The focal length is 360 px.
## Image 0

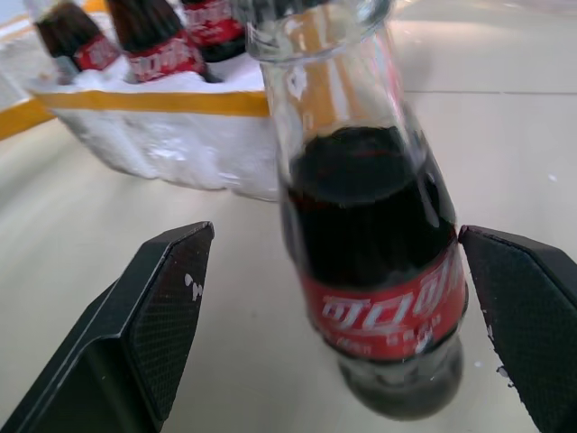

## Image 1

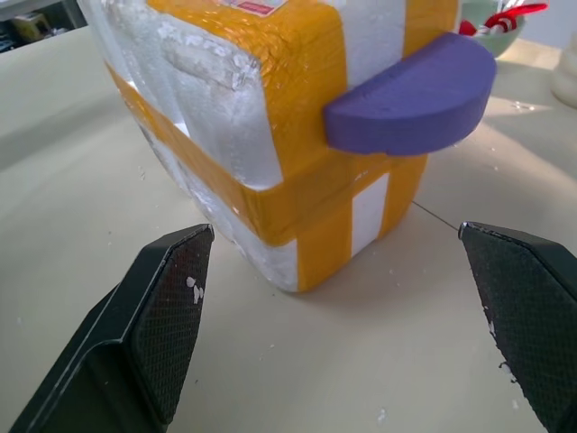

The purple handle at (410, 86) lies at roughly 16.5 centimetres from the camera.
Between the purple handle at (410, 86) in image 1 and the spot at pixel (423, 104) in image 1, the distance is 1.5 centimetres.
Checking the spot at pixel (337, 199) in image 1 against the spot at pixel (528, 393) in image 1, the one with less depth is the spot at pixel (528, 393) in image 1.
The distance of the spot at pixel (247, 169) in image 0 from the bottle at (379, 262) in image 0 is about 18.0 centimetres.
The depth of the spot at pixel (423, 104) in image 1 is 15.6 centimetres.
